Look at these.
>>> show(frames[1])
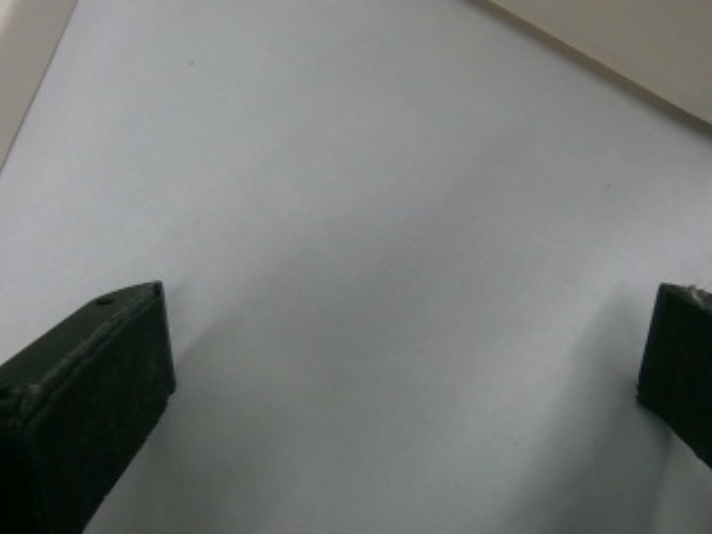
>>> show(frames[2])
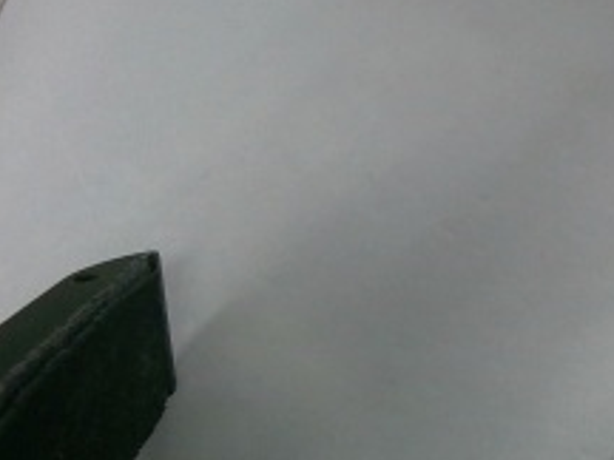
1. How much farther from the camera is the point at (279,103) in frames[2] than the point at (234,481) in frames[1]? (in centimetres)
3.3 cm.
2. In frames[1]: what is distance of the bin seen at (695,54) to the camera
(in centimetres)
~11.2 cm.
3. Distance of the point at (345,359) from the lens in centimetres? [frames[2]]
~10.1 cm.
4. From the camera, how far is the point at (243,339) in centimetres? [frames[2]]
~10.6 cm.
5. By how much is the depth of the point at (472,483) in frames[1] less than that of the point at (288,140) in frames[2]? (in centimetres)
2.9 cm.
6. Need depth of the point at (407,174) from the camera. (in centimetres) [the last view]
~11.4 cm.
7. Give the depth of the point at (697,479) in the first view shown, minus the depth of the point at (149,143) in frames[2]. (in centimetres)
-4.0 cm.
